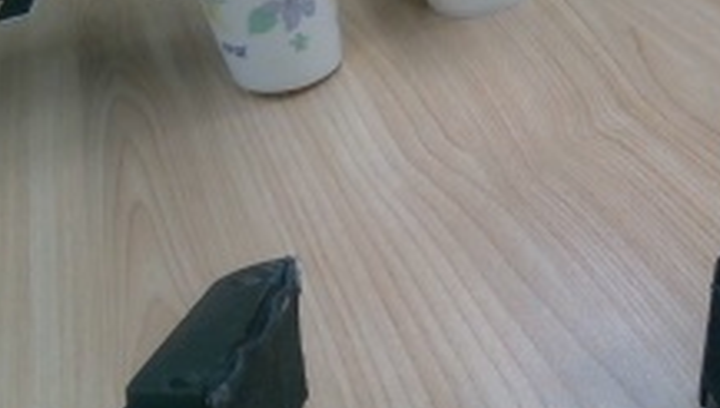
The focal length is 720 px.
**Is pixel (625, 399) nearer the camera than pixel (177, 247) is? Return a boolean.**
true

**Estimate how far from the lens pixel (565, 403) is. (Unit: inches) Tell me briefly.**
Pixel (565, 403) has a depth from the camera of 7.7 in.

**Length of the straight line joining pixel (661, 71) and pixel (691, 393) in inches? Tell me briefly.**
In the real scene, pixel (661, 71) and pixel (691, 393) are separated by 5.9 in, point to point.

